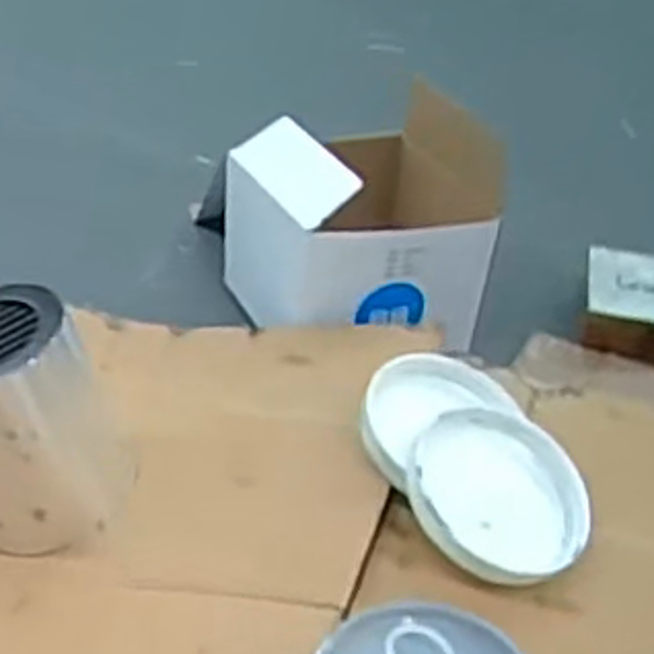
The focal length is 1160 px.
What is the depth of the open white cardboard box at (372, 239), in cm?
76.7
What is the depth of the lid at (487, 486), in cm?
55.8
